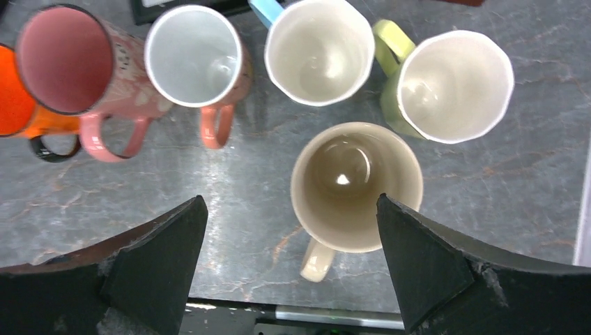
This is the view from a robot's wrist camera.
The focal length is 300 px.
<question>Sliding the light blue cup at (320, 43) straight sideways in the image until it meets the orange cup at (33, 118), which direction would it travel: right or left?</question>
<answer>left</answer>
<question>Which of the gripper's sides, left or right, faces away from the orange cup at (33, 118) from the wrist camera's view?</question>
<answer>right</answer>
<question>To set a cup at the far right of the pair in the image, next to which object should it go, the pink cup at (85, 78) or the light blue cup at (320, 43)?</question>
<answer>the light blue cup</answer>
